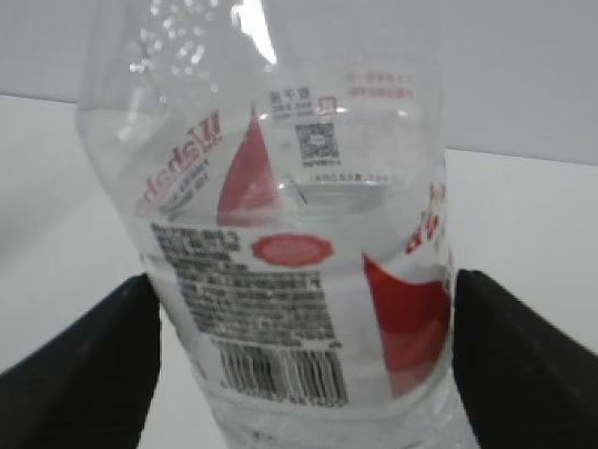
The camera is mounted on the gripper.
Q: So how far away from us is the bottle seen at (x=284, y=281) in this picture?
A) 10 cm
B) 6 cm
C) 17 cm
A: A
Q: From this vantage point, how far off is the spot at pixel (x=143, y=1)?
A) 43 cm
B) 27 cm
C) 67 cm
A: A
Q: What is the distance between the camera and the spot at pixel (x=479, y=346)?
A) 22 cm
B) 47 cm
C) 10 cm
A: C
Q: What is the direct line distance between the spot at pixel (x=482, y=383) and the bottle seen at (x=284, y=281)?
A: 4 cm
